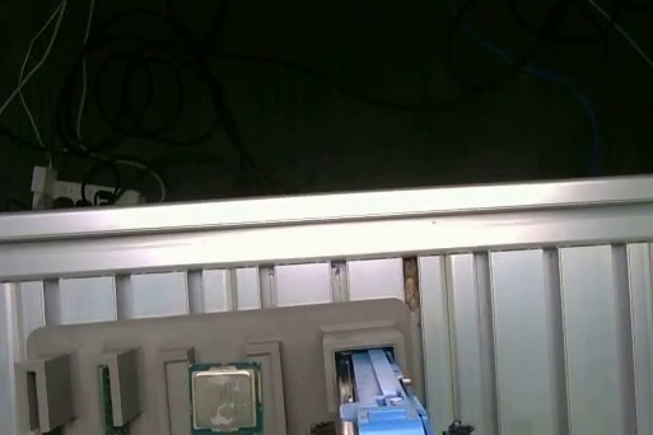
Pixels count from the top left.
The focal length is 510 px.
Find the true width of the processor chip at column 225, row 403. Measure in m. Maybe 0.035 m.
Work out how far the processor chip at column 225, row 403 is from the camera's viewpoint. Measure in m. About 0.257 m.
